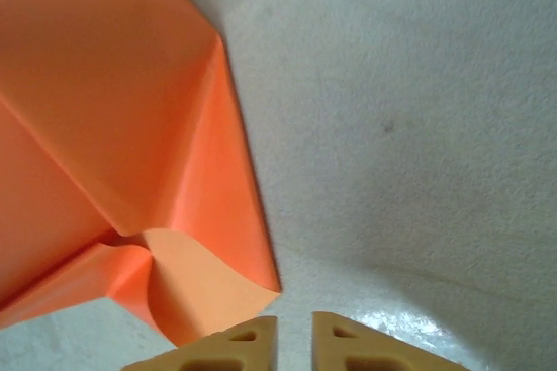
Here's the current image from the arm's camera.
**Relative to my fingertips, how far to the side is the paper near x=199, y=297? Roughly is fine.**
left by 4 cm

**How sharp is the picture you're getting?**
Somewhat soft and grainy.

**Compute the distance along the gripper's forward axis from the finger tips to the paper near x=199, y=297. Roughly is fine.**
~5 cm

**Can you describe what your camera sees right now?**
A folded, creased orange sheet lies on the left side of a pale grey surface. The tips of two tan gripper fingers show at the bottom edge, and there is a shiny patch of reflected light near the lower right. The rest of the surface is mostly bare, with a few faint marks.

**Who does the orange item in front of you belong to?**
I can't tell who owns it just from looking at it.

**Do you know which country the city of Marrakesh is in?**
Marrakesh is in Morocco.

